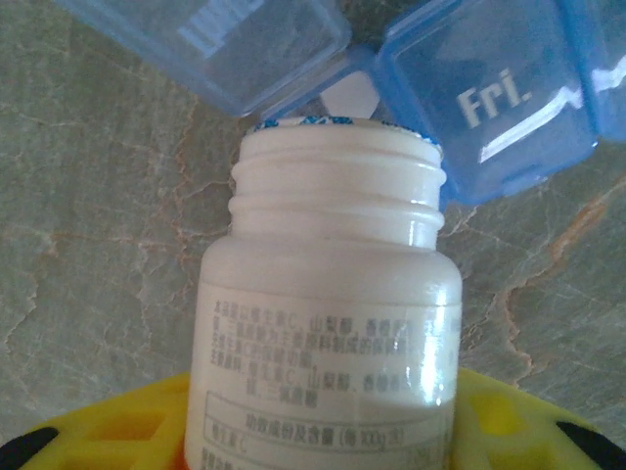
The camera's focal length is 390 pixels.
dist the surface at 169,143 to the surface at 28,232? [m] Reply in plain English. The straight-line distance between the surface at 169,143 and the surface at 28,232 is 0.07 meters.
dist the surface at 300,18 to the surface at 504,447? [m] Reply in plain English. The straight-line distance between the surface at 300,18 and the surface at 504,447 is 0.08 meters.
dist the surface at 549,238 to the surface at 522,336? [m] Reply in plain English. The straight-line distance between the surface at 549,238 and the surface at 522,336 is 0.04 meters.
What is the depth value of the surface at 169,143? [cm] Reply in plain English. From the viewpoint of this photo, the surface at 169,143 is 11 centimeters away.
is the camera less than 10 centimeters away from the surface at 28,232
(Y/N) N
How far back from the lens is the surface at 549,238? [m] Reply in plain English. The surface at 549,238 appears at a camera distance of 0.11 meters.
